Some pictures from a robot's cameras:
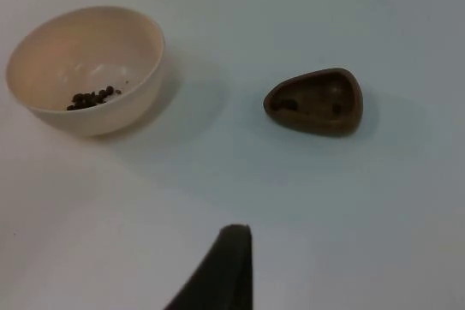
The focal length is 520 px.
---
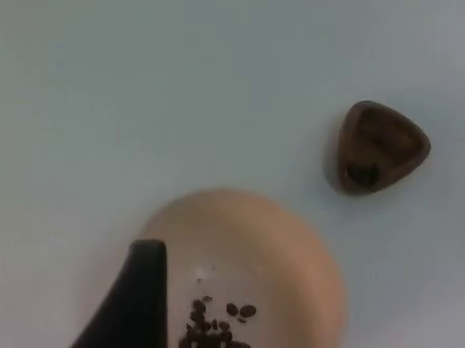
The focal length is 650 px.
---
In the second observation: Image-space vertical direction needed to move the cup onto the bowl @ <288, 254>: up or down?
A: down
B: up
A: down
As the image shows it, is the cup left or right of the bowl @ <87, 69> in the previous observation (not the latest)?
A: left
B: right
B: right
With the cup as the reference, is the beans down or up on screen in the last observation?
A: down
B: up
A: down
